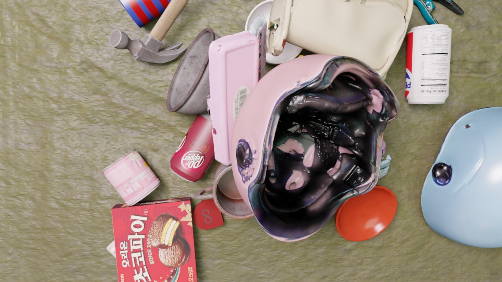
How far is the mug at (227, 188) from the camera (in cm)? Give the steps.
Edge pixels: (213, 182), (253, 215)
Physical span ~ 8.9 cm
Apparent span = sqrt((253 - 213)**2 + (215 - 182)**2) = 52 px
Focal length ~ 360 px
Distance from the camera = focal length * physical span / apparent span = 360 * 8.9 / 52 = 61.6 cm
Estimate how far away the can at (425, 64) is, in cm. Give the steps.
Edge pixels: (429, 24), (427, 104)
Physical span ~ 14.1 cm
Apparent span = sqrt((429 - 427)**2 + (104 - 24)**2) = 80 px
Distance from the camera = focal length * physical span / apparent span = 360 * 14.1 / 80 = 63.5 cm
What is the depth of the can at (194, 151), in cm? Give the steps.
Edge pixels: (208, 115), (173, 172)
Physical span ~ 11.6 cm
Apparent span = sqrt((208 - 173)**2 + (172 - 115)**2) = 67 px
Distance from the camera = focal length * physical span / apparent span = 360 * 11.6 / 67 = 62.3 cm
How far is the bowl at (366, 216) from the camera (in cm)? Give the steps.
Edge pixels: (336, 229), (396, 200)
Physical span ~ 12.3 cm
Apparent span = sqrt((396 - 336)**2 + (229 - 200)**2) = 67 px
Distance from the camera = focal length * physical span / apparent span = 360 * 12.3 / 67 = 66.1 cm
